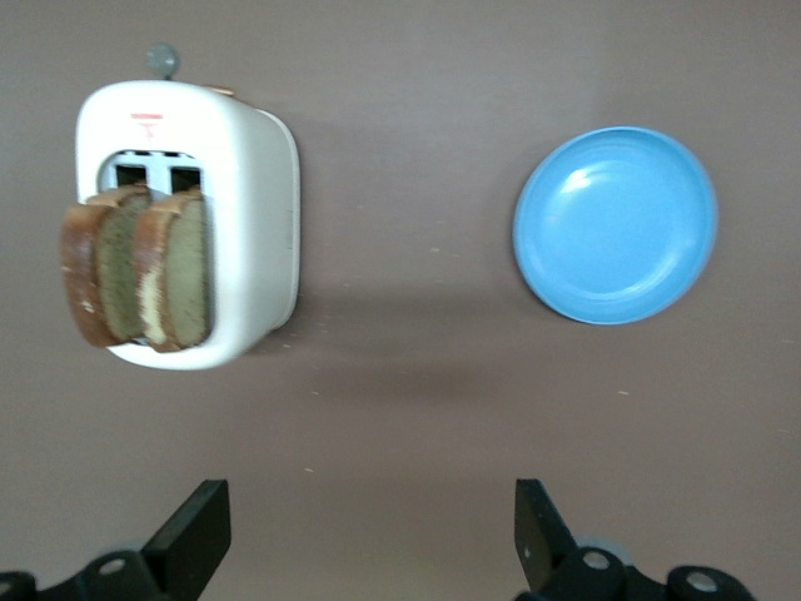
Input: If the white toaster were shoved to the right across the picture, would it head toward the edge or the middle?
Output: the middle
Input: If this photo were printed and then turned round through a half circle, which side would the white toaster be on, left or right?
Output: right
